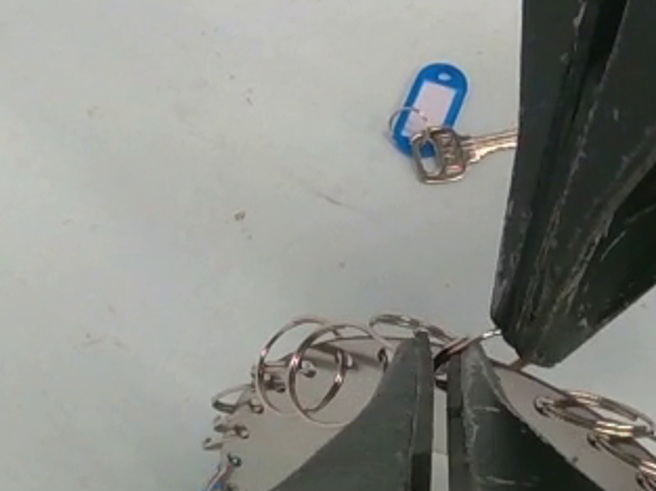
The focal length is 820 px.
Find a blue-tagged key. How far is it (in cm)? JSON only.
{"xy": [436, 95], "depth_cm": 34.7}
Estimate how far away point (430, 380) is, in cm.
12.2
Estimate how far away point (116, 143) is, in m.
0.338
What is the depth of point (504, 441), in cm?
9.6
